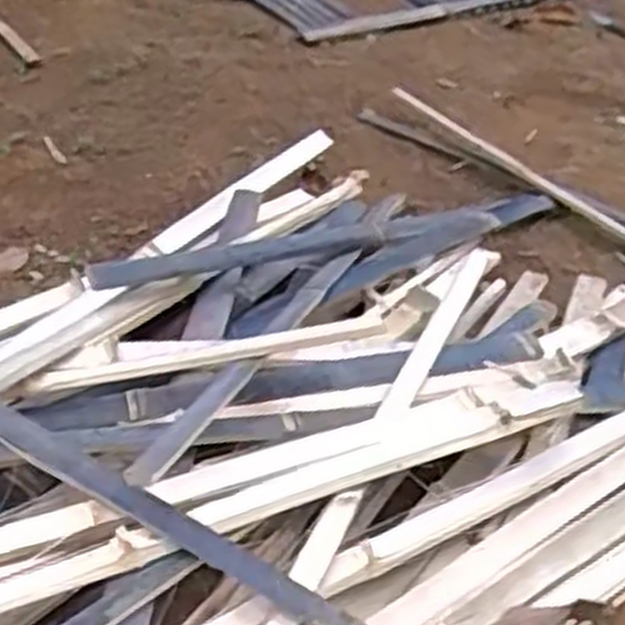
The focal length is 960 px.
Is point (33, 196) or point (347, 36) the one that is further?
point (347, 36)

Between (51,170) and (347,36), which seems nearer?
(51,170)

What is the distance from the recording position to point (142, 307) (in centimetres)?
106.5

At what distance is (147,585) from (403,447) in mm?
281

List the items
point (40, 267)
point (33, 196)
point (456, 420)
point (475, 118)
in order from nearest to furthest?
point (456, 420) < point (40, 267) < point (33, 196) < point (475, 118)

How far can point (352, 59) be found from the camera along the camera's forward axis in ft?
6.685

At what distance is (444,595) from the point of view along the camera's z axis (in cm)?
87.8

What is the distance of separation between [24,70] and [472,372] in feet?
3.543

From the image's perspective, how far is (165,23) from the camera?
2.069 metres

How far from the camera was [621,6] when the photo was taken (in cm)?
247.8

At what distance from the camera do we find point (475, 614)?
0.867 m

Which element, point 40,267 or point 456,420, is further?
point 40,267

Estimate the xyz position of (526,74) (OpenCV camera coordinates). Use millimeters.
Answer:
(424, -473, 2071)

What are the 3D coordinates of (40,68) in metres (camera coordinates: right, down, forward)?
(-0.488, -0.434, 1.728)

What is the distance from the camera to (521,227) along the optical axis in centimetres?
154.1

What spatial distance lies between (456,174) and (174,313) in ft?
2.186

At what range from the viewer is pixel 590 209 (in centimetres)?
157.2

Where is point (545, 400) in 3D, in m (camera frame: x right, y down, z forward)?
(0.230, 0.090, 0.994)

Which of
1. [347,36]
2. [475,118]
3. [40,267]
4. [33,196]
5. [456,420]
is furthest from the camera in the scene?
[347,36]

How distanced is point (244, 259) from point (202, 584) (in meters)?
0.440

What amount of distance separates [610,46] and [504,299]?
1.174m

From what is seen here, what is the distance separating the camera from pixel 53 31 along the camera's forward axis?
6.479 feet

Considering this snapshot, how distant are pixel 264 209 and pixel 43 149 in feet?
1.304
